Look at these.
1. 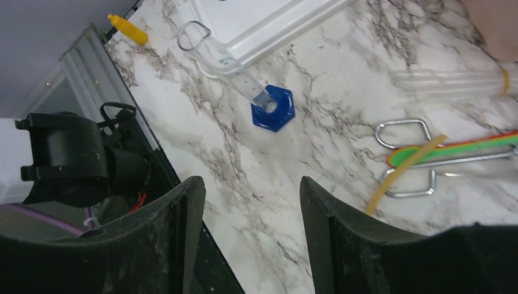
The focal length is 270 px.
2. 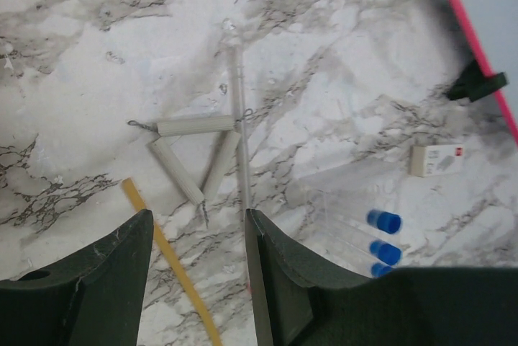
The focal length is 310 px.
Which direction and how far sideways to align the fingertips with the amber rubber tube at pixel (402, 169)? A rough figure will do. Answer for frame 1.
Maybe 6 inches to the right.
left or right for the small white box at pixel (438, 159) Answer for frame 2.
Confirmed: right.
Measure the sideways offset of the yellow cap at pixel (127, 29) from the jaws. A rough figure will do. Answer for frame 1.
7 inches to the left to line up with the yellow cap at pixel (127, 29).
